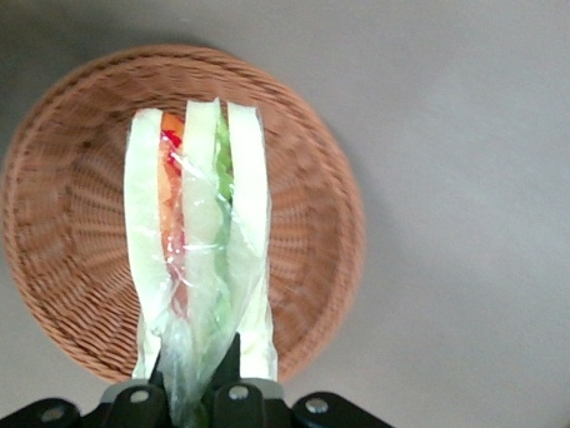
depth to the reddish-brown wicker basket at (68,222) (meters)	0.427
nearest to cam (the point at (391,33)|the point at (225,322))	point at (225,322)
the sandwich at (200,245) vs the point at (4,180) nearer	sandwich at (200,245)
